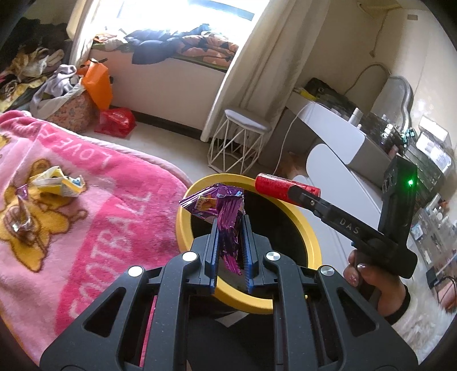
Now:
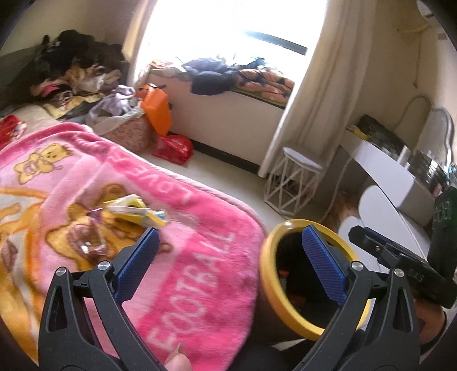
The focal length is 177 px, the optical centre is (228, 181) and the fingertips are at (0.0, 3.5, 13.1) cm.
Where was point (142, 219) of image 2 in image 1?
[61, 188]
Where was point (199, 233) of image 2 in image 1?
[116, 196]
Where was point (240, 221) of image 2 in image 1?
[161, 180]
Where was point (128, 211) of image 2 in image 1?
[49, 183]
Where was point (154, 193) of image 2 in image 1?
[77, 161]
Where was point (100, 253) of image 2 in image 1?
[26, 228]
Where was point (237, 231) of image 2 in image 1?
[156, 190]
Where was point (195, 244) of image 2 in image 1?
[111, 207]
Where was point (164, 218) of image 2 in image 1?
[80, 184]
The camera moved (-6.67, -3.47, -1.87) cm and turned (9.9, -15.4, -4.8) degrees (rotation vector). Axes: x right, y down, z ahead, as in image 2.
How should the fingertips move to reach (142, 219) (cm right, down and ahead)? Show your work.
Same point in image 1: (61, 188)
Lens distortion: too large to triangulate
Depth by eye ≈ 26.3 cm
Right of the camera ≈ -14.3 cm
Down from the camera ≈ 6.3 cm
From the fingertips = (right, down, depth) - fingertips = (-14.3, 6.3, 26.3) - (0.0, 3.5, 13.1) = (-14.3, 2.8, 13.2) cm
Between the fingers? no
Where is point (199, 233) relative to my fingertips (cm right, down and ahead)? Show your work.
Same point in image 1: (116, 196)
Lens distortion: too large to triangulate
Depth by eye ≈ 30.5 cm
Right of the camera ≈ -5.2 cm
Down from the camera ≈ 9.3 cm
From the fingertips = (right, down, depth) - fingertips = (-5.2, 9.3, 30.5) - (0.0, 3.5, 13.1) = (-5.2, 5.8, 17.4) cm
Between the fingers? no
